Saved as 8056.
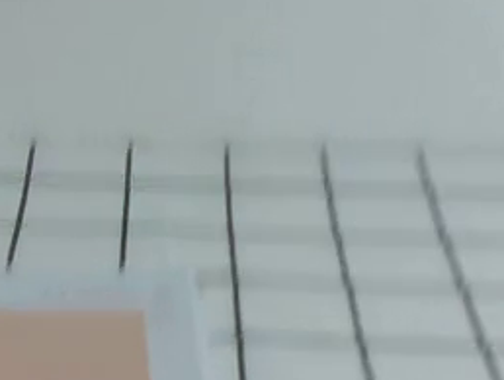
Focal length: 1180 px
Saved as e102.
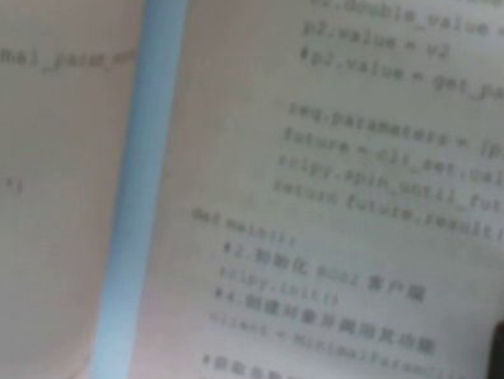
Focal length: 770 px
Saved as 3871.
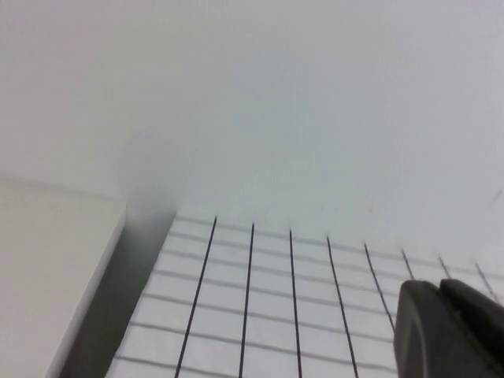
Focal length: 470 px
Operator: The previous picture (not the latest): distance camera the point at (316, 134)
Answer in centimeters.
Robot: The point at (316, 134) sits about 11.8 centimeters away.
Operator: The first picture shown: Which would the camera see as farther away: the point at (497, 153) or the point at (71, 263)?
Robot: The point at (497, 153) is further.
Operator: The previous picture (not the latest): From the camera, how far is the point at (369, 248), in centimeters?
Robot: Around 12.1 centimeters.
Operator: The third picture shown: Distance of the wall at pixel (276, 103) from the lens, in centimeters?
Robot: Roughly 54.6 centimeters.
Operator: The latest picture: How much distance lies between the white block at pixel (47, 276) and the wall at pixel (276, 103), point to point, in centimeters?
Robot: Around 30.3 centimeters, point to point.
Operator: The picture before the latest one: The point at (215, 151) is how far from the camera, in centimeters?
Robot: The camera is 12.3 centimeters from the point at (215, 151).
